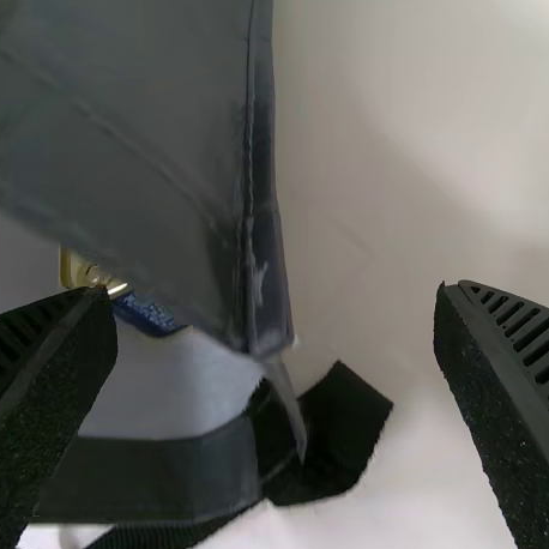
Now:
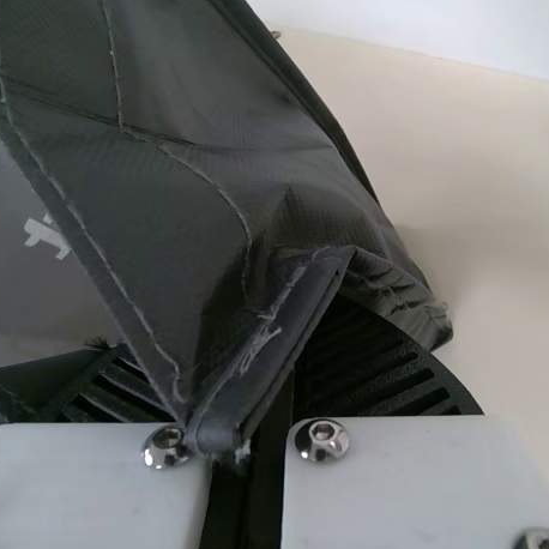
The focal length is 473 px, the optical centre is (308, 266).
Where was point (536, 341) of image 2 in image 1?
out of view
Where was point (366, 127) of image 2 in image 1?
[411, 71]
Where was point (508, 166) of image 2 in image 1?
out of view
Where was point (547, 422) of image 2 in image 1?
out of view
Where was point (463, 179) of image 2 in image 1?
out of view
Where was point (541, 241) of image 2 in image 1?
out of view
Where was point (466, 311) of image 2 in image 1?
out of view
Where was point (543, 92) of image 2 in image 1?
out of view
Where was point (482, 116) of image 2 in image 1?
out of view
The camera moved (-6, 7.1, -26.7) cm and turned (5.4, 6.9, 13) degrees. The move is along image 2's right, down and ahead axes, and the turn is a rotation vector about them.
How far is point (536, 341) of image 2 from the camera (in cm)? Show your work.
Match in image 1: out of view, so can't triangulate
Depth: about 38.0 cm
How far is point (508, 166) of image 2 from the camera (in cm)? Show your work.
Match in image 1: out of view, so can't triangulate
Depth: about 44.7 cm
